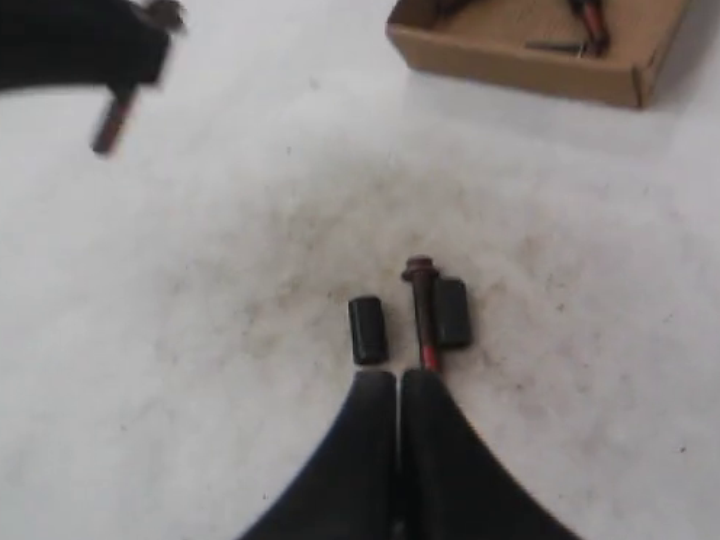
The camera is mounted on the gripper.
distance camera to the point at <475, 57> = 40 centimeters
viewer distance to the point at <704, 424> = 30 centimeters
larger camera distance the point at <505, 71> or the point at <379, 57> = the point at <379, 57>
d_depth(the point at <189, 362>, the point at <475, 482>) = 34 centimeters
